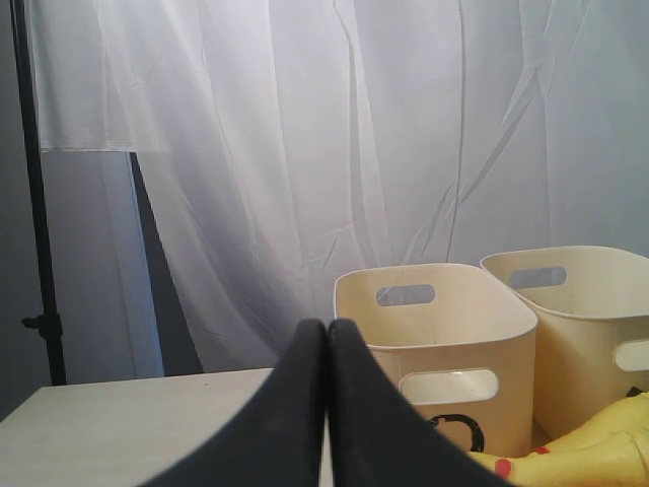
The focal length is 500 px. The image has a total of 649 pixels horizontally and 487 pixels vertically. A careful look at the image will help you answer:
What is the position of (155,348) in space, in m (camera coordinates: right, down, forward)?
(-0.360, 0.276, 1.080)

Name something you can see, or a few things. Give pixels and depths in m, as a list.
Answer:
- chicken (598, 446): 0.378 m

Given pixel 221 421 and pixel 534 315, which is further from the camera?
pixel 221 421

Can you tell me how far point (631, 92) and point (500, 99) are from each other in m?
0.19

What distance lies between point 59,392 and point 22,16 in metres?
0.57

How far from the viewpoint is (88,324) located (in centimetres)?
111.1

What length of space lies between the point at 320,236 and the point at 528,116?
38.2cm

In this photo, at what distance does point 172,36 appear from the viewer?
2.705 ft

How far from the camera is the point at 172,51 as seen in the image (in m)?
0.83

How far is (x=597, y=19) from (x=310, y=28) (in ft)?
1.40

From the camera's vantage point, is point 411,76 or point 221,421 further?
point 411,76

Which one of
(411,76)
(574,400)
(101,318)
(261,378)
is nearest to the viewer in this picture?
(574,400)

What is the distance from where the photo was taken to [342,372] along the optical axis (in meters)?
0.09

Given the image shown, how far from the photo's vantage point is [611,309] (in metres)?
0.63

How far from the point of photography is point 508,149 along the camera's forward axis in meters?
0.79

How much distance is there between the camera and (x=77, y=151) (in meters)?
0.88

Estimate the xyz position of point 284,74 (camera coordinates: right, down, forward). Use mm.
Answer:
(-62, -233, 801)

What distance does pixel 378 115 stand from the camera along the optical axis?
795 mm
